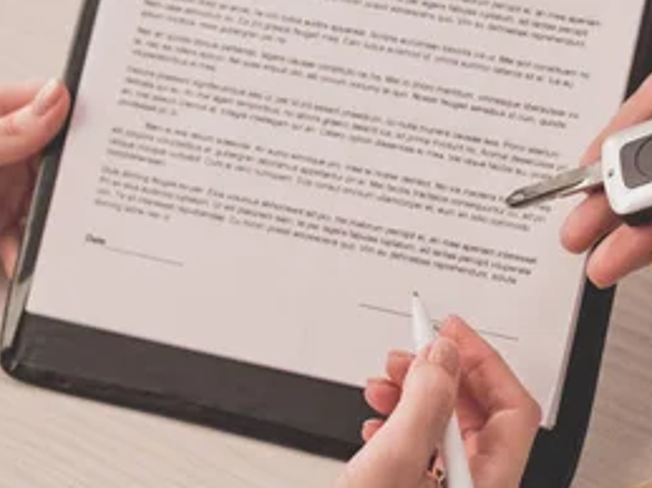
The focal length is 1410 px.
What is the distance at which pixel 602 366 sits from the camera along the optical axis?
2.64 ft

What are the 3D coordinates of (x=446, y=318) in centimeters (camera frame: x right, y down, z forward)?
(6, 4, 76)

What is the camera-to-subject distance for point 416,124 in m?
0.78

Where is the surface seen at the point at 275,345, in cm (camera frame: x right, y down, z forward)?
(-3, 6, 78)

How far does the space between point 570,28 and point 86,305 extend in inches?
12.3

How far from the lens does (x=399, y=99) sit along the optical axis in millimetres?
783

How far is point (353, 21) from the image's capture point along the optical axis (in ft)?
2.61

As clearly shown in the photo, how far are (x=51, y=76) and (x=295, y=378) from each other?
0.29m

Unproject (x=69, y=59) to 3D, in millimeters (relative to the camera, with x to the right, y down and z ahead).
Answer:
(-150, -108, 822)

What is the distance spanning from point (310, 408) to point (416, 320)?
0.08 metres

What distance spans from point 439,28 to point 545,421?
0.22m

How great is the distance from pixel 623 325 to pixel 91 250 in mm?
309

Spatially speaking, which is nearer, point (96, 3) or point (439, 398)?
point (439, 398)

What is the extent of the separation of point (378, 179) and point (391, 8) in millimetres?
100

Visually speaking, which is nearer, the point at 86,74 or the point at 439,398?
the point at 439,398

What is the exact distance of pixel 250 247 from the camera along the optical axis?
79 cm

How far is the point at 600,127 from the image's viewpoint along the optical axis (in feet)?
2.51

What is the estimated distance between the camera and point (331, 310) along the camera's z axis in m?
0.77

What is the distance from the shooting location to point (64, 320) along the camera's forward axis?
796 mm

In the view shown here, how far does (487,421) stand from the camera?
732 mm
